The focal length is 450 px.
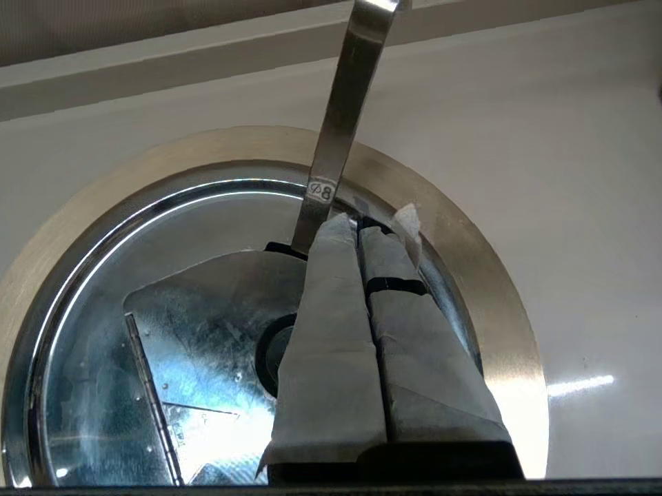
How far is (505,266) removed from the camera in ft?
0.763

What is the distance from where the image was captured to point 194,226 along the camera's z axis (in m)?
0.242

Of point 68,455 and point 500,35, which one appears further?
point 500,35

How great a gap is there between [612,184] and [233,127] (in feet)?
0.700

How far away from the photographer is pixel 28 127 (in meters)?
0.268

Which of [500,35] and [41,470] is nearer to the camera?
[41,470]

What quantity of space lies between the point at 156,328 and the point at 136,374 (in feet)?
0.082

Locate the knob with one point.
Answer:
(272,351)

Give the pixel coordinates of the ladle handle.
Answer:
[347, 103]

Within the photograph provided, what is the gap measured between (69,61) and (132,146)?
2.23 inches

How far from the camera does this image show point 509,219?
240 millimetres

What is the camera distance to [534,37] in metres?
0.273

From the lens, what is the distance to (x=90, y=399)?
22.3 cm

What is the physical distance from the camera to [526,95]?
0.860 ft

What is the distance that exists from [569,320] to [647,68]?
16.1 centimetres

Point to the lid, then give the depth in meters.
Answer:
(203, 302), 0.232 meters

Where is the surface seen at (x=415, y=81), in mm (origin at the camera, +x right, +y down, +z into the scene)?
(51, -100, 269)

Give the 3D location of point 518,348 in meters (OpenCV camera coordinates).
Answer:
(0.091, 0.049, 0.218)

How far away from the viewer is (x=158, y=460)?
0.213m
